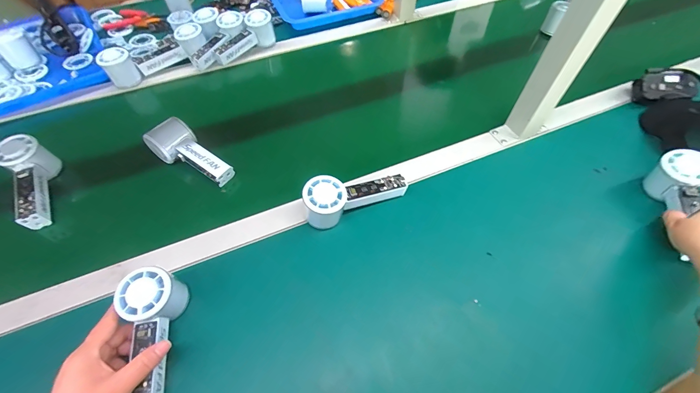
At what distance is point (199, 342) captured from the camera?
373 millimetres

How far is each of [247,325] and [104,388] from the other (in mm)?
149

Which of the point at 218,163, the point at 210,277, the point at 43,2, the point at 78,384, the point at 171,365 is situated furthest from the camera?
the point at 43,2

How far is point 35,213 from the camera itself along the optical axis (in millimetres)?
431

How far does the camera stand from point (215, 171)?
47.5 centimetres

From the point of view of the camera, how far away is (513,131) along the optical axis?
524 mm

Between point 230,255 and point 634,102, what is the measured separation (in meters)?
0.753

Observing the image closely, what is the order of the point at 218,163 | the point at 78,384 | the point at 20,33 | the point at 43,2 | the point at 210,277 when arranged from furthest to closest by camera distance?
the point at 43,2 → the point at 20,33 → the point at 218,163 → the point at 210,277 → the point at 78,384

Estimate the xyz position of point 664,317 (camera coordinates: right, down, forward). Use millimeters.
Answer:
(380, 146, 369)

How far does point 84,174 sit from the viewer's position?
52.2 centimetres

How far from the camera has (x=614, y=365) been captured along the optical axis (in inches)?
13.71

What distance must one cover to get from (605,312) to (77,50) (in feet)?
3.505

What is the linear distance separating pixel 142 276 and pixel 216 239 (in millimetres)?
104

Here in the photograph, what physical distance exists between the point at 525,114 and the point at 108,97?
2.585 ft

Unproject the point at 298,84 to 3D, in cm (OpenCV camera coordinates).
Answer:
(-14.0, -30.4, 83.2)

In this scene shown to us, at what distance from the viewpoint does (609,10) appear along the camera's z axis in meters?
0.360

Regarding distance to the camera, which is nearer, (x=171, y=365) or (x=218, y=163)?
(x=171, y=365)

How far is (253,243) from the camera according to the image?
431 mm

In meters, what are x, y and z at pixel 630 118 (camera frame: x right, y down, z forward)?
(0.504, -0.140, 0.549)

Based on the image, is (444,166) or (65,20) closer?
(444,166)

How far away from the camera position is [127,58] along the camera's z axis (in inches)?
23.95

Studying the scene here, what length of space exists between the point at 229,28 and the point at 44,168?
42.8 cm

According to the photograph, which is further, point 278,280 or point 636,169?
point 636,169
